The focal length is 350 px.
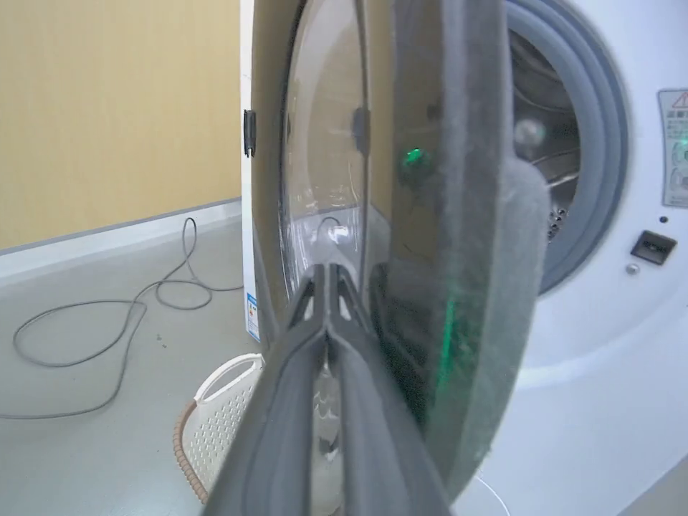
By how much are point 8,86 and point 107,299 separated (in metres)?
0.514

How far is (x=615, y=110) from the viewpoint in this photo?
0.850 feet

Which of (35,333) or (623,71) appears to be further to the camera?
(35,333)

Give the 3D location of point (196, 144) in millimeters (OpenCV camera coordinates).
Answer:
(-452, -348, 1045)

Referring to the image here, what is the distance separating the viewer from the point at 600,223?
0.290 meters

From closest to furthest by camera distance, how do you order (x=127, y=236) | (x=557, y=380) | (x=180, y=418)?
(x=557, y=380), (x=180, y=418), (x=127, y=236)

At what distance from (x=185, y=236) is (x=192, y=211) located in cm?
8.7

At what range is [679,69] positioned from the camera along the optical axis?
0.754ft

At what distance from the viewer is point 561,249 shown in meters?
0.314

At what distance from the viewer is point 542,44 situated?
271 mm

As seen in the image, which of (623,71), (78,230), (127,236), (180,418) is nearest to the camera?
(623,71)

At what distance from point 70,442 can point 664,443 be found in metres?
0.764

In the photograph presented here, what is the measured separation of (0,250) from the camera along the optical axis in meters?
0.803

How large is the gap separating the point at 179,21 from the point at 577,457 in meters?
1.141

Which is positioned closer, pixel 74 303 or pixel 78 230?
pixel 74 303

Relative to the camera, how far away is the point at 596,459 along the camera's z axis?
337mm

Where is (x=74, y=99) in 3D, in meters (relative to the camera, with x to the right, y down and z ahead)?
(-0.638, -0.376, 0.772)

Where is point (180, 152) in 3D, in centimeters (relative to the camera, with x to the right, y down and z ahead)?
(-49.0, -31.8, 102.0)

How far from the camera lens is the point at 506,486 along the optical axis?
0.420m

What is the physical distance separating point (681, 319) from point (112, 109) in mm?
1096

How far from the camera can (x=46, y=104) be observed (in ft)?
2.420

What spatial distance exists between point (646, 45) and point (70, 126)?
1.043m

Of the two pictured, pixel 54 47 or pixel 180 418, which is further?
pixel 54 47
